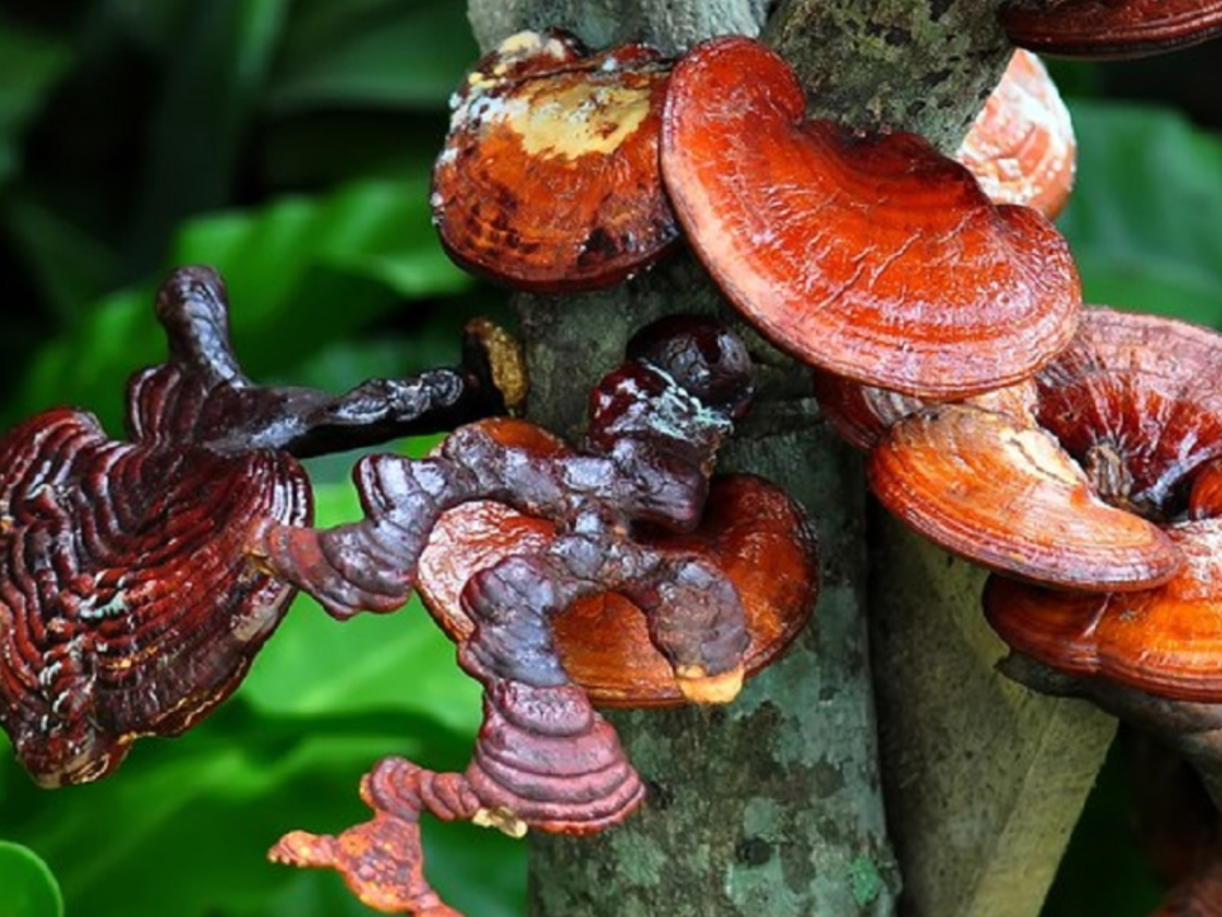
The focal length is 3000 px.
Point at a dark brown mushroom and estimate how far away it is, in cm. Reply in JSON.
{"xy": [150, 542], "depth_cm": 79.6}
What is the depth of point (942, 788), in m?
0.964
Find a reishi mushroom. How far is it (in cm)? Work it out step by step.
Position in the image: (561, 601)
Edges: (344, 874), (747, 359)
Size in the image = √((747 − 344)² + (874 − 359)²) = 654 px
Physical size ≈ 16.6 cm
Distance from the camera = focal length × physical size ÷ size in the image = 3000 × 16.6 ÷ 654 = 76.1 cm
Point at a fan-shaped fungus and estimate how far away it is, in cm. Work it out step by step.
Position in the image: (871, 242)
Edges: (667, 112), (1050, 356)
Size in the image = √((1050 − 667)² + (356 − 112)²) = 454 px
Physical size ≈ 11.5 cm
Distance from the camera = focal length × physical size ÷ size in the image = 3000 × 11.5 ÷ 454 = 76.0 cm
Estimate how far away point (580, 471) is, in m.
0.792
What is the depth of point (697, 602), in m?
0.759
